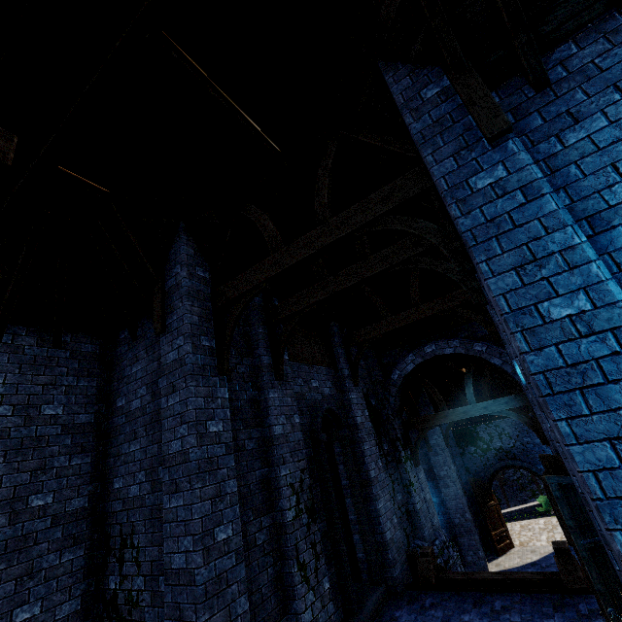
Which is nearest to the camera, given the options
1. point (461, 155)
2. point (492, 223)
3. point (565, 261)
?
point (565, 261)

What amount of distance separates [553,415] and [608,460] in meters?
0.41

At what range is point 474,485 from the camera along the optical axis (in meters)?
16.6

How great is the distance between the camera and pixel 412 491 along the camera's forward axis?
35.1 feet

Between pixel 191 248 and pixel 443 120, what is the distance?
16.0 ft

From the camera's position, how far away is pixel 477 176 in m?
3.25

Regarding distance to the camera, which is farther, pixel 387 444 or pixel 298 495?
pixel 387 444

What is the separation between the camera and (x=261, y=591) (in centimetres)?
501

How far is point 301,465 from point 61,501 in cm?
447

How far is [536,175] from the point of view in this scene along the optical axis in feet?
9.68

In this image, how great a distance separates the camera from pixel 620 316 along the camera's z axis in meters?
2.40

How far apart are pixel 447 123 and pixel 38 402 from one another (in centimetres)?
822

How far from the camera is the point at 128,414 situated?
634 cm

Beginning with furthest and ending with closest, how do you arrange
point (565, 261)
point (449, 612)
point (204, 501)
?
point (449, 612) → point (204, 501) → point (565, 261)

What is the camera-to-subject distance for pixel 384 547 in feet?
26.6

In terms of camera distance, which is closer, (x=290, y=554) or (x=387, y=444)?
(x=290, y=554)

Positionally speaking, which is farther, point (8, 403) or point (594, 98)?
point (8, 403)

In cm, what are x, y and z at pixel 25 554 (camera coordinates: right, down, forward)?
(-469, 400, 511)

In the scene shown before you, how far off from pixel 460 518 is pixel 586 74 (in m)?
17.7

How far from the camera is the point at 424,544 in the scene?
32.8ft

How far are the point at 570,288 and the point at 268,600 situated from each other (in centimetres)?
617

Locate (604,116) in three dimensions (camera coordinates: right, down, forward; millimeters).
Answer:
(2832, -1877, 2996)

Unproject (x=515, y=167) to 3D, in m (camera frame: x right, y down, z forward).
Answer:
(2.01, -1.41, 3.06)
